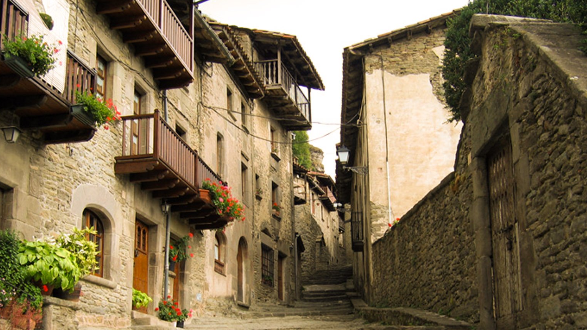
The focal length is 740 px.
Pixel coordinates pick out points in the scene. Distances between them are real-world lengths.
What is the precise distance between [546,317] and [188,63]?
10.4 metres

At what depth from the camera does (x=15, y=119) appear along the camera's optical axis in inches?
408

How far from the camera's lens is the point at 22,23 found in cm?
966

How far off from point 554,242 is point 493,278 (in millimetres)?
2416

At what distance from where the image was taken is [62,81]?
10.6 m

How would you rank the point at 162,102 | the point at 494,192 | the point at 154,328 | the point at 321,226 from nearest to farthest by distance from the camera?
1. the point at 494,192
2. the point at 154,328
3. the point at 162,102
4. the point at 321,226

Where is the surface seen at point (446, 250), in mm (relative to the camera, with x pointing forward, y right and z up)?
(11630, 2403, -1342)

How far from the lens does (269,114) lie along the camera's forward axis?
2614 centimetres

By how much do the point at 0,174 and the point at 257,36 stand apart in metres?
16.0

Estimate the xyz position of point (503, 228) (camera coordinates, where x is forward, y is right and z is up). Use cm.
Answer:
(922, 261, -79)

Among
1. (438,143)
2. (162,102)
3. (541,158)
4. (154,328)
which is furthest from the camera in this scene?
(438,143)

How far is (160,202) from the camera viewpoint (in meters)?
15.5

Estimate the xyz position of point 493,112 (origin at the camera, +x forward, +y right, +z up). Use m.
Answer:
(9.11, 2.45, 0.64)

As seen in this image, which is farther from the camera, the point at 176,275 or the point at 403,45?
the point at 403,45

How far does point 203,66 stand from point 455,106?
7488 millimetres

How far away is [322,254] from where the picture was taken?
1600 inches

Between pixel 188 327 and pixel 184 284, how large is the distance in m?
1.85

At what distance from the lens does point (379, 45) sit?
20822mm

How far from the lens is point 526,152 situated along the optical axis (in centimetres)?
800

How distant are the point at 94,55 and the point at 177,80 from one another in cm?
298

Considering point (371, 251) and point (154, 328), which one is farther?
point (371, 251)

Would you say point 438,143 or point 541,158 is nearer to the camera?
point 541,158

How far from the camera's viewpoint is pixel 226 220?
681 inches
